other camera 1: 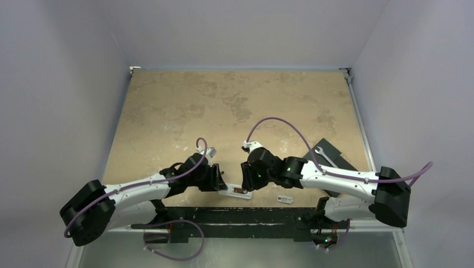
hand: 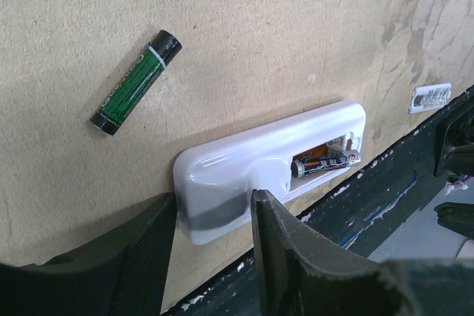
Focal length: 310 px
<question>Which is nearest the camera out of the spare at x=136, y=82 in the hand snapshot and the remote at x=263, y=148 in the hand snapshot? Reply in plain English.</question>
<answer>The spare, it seems.</answer>
